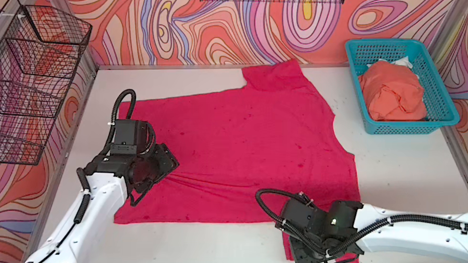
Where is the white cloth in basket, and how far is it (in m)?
(406, 64), 1.201 m
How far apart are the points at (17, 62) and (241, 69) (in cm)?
67.0
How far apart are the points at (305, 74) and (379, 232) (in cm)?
75.1
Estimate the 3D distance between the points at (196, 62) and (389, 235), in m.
0.916
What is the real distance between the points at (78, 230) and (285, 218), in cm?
33.9
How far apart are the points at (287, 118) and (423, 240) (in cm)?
64.3
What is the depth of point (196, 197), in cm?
92.9
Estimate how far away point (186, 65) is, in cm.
128.3
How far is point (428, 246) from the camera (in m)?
0.487
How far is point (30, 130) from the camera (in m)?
0.765
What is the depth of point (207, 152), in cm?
100.4
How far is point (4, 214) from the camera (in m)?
0.813
